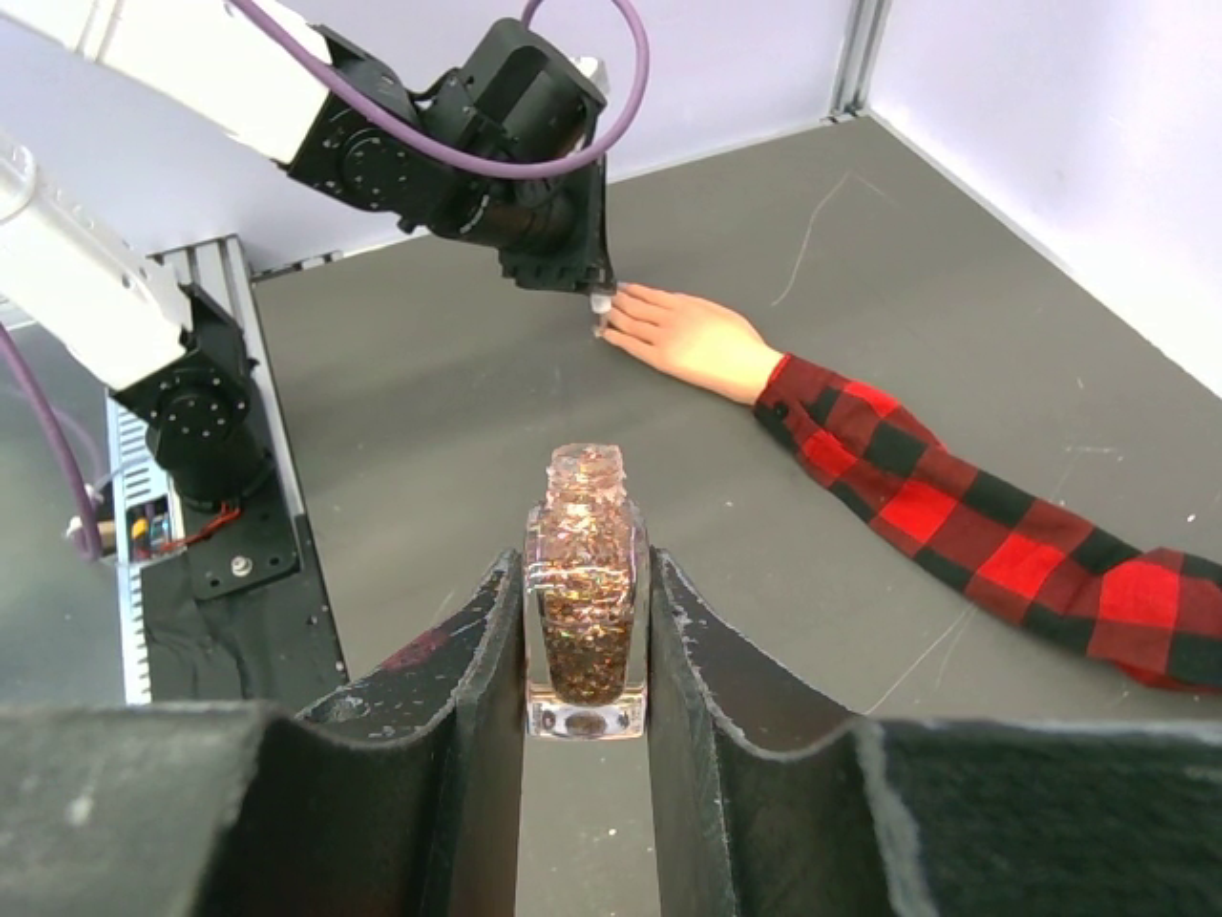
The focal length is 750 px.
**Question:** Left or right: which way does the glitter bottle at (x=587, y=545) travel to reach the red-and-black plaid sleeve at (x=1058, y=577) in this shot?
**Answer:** right

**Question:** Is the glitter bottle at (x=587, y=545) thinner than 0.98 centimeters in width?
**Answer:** no

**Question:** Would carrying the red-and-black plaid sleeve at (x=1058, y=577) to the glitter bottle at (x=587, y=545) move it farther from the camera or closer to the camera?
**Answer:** closer

